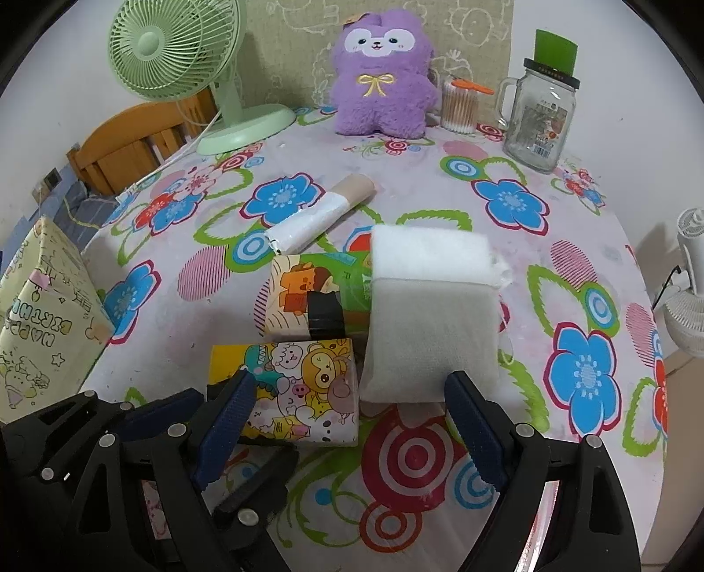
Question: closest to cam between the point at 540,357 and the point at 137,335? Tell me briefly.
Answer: The point at 540,357 is closest.

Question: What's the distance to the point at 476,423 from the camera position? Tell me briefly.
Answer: Looks like 7.7 cm.

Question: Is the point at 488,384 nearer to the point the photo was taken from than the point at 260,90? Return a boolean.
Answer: true

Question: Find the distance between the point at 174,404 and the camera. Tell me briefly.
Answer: Roughly 11.0 cm.

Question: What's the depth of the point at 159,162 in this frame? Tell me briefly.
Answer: The point at 159,162 sits about 59.0 cm away.

